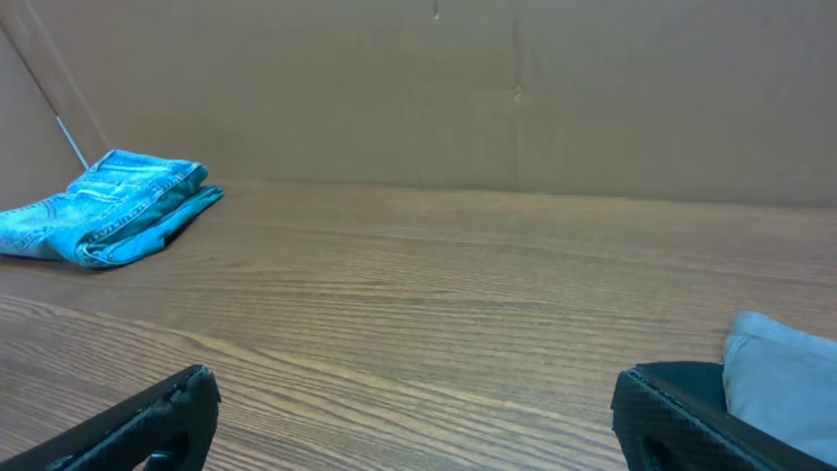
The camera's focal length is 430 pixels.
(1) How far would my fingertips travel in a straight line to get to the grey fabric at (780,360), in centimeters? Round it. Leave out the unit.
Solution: 30
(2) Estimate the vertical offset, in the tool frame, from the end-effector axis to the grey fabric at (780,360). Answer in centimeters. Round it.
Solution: 12 down
